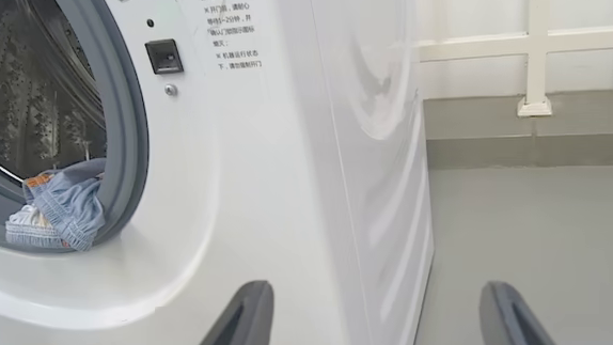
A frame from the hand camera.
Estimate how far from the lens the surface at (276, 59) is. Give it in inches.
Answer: About 12.2 inches from the camera.
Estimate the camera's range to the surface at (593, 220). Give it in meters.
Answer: Somewhere near 0.799 meters.
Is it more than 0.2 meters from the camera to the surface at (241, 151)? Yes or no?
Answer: yes
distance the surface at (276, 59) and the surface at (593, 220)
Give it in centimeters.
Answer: That's roughly 69.9 centimeters.
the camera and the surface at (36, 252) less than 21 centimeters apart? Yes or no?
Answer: no
